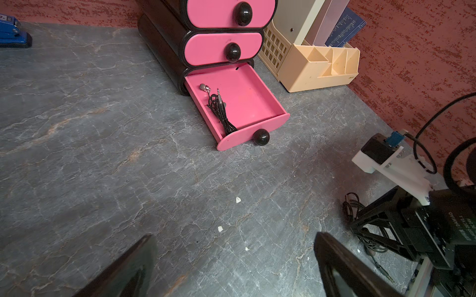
Seen from the wrist camera, the drawer knob at pixel [232, 50] is offset from the fingertips by 0.7 cm to the left.
Seen from the wrist camera, the top drawer at pixel [204, 14] is offset from the fingertips by 4.6 cm to the left.
For the fingertips to be even with the top drawer at pixel [204, 14], the arm must advance 23.5 cm.
In the gripper's forward direction, the gap from the tips to the drawer knob at pixel [232, 50] measures 27.9 cm.
